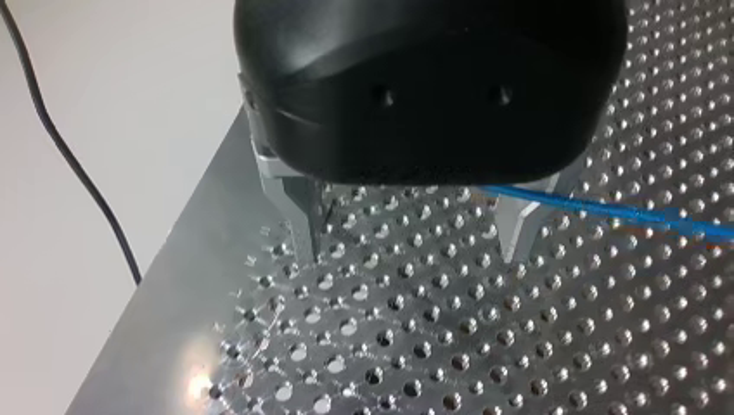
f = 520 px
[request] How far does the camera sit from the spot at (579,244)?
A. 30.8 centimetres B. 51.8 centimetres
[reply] A
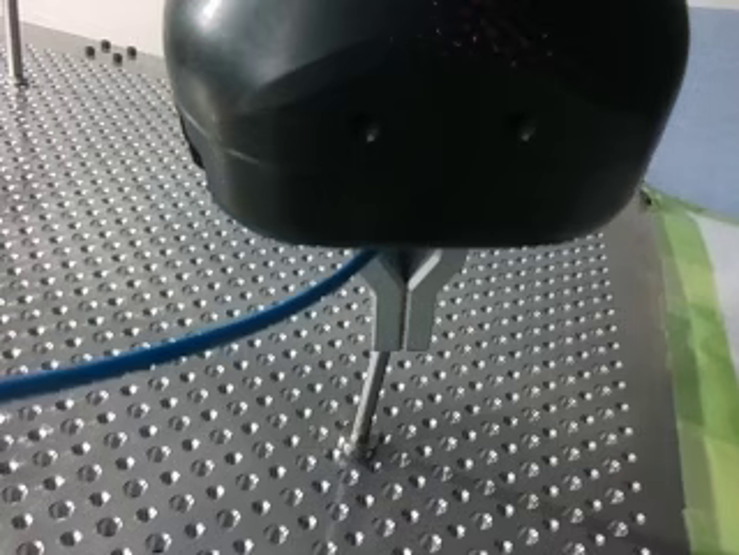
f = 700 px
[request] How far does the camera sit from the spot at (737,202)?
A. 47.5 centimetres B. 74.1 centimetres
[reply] B
